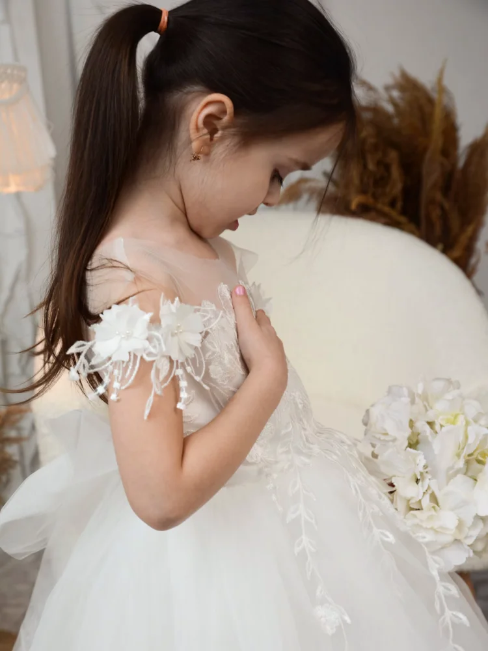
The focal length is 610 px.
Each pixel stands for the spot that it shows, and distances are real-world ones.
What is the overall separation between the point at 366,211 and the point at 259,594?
1016 mm

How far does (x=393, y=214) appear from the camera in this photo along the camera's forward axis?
1391 millimetres

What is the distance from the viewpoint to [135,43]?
24.8 inches

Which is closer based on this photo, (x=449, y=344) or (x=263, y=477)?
(x=263, y=477)

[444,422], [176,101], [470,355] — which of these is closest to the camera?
[176,101]

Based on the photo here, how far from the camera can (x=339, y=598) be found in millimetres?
627

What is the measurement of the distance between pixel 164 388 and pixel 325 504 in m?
0.27

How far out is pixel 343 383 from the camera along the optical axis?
4.34ft

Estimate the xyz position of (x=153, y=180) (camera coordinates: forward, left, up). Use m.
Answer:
(0.65, 0.10, 0.16)

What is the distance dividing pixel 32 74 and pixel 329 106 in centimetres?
93

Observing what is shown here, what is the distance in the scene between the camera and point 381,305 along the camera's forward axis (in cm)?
129

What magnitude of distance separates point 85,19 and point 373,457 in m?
1.21

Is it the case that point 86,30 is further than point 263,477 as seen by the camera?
Yes

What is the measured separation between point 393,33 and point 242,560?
1.37 m

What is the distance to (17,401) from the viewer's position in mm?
1483

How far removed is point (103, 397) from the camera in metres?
0.65

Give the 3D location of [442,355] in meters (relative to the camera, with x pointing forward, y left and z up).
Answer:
(1.15, -0.38, -0.06)

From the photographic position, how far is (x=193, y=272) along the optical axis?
652mm

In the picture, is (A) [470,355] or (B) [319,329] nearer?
(A) [470,355]

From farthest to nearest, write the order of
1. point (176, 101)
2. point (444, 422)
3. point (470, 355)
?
point (470, 355) > point (444, 422) > point (176, 101)

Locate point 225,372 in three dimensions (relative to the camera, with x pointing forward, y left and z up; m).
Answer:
(0.64, 0.02, -0.05)

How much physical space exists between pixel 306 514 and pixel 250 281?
81cm

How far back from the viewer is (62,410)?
1.07 m
